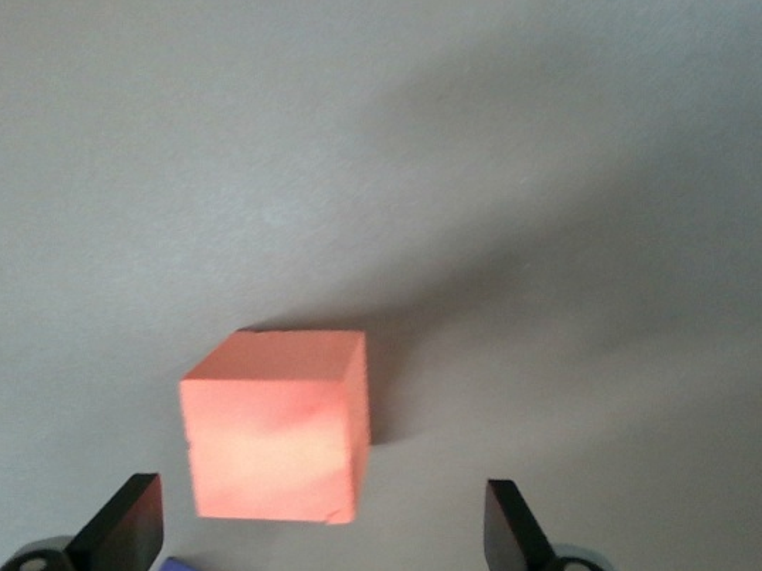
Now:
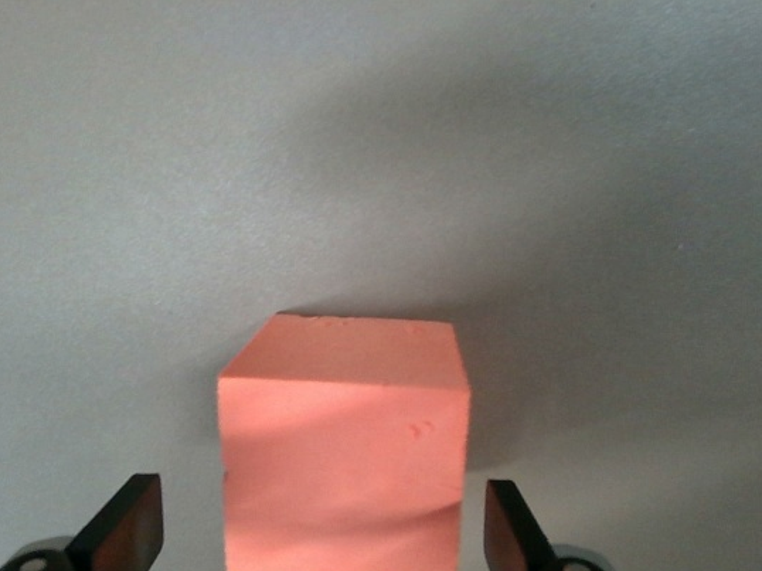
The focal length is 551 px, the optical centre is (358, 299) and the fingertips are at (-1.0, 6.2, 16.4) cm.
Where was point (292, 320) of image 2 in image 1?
[246, 335]
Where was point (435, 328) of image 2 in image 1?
[349, 336]
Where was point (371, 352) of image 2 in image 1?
[297, 357]
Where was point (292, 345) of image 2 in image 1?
[242, 354]
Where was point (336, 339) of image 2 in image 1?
[275, 348]
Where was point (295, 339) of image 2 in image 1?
[245, 350]
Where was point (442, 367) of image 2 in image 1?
[340, 365]
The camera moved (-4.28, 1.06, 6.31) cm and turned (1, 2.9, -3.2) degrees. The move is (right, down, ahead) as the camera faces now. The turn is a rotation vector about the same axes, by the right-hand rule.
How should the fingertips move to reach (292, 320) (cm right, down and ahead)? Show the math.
Match in image 1: (246, 335)
Lens distortion: small
Corrected for the turn = (246, 335) rotated by (-1, -2.9, 3.2) degrees = (214, 338)
Disparity in x = 214 - 292 = -78 px
Pixels from centre = 214 - 358 = -144 px
Depth = (focal length × move right - pixels from centre × move ahead) / disparity = (551 × (-4.28) - (-144) × 6.31) / (-78) = (-2358.28 - (-908.64)) / (-78) = -1449.64 / (-78) = 18.6 cm
Right of the camera = (x - centre x) × depth / focal length = (292 - 358) × 18.6 / 551 = -2.2 cm
Down from the camera = (y - centre y) × depth / focal length = (320 - 299) × 18.6 / 551 = 0.7 cm
From the fingertips = (right, down, depth) - fingertips = (-2.2, 0.7, 18.6) - (-1.0, 6.2, 16.4) = (-1.2, -5.5, 2.2) cm
Between the fingers? no
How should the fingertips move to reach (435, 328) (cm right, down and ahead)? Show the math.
Match in image 1: (349, 336)
Lens distortion: small
Corrected for the turn = (349, 336) rotated by (-1, -2.9, 3.2) degrees = (319, 344)
Disparity in x = 319 - 435 = -116 px
Pixels from centre = 319 - 358 = -39 px
Depth = (focal length × move right - pixels from centre × move ahead) / disparity = (551 × (-4.28) - (-39) × 6.31) / (-116) = (-2358.28 - (-246.09)) / (-116) = -2112.19 / (-116) = 18.2 cm
Right of the camera = (x - centre x) × depth / focal length = (435 - 358) × 18.2 / 551 = 2.5 cm
Down from the camera = (y - centre y) × depth / focal length = (328 - 299) × 18.2 / 551 = 1.0 cm
From the fingertips = (right, down, depth) - fingertips = (2.5, 1.0, 18.2) - (-1.0, 6.2, 16.4) = (3.5, -5.2, 1.8) cm
Between the fingers? no
